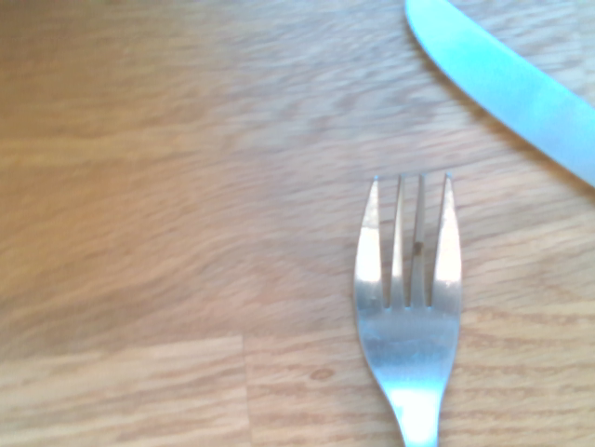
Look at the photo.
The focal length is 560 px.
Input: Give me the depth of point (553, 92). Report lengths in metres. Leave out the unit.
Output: 0.196
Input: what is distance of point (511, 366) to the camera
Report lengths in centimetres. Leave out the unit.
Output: 17.7
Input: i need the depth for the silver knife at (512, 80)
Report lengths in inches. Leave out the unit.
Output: 7.8
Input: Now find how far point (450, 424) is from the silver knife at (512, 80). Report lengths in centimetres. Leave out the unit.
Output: 11.7
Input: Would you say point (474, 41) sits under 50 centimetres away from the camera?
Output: yep
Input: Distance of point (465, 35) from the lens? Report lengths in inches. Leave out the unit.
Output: 7.9
